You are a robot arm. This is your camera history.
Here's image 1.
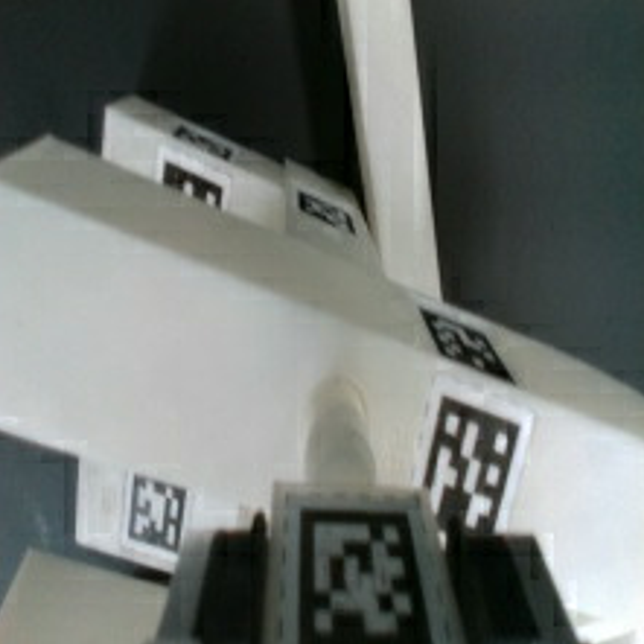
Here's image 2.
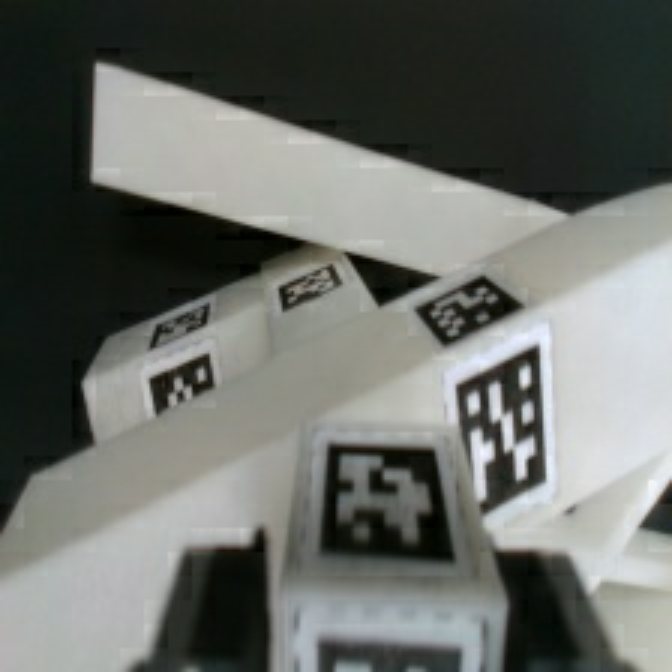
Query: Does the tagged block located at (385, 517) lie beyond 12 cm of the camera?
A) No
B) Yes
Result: A
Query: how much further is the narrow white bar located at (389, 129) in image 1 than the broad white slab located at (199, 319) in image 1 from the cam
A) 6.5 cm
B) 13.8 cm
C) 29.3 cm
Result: A
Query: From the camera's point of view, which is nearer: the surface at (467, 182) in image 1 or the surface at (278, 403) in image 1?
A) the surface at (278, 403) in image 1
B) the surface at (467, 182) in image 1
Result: A
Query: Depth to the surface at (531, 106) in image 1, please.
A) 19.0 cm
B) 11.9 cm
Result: A
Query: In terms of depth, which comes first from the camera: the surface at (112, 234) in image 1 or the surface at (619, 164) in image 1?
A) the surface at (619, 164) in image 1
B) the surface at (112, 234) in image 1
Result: B
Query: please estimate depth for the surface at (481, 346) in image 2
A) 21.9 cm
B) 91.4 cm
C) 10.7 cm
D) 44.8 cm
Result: C
